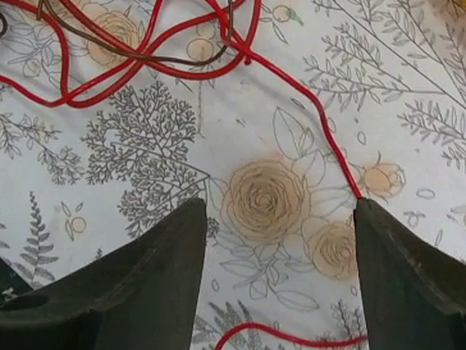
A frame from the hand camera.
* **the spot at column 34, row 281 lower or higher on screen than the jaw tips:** lower
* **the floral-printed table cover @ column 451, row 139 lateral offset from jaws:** right by 8 cm
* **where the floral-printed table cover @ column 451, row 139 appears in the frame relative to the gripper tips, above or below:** above
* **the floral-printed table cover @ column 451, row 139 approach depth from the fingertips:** 7 cm
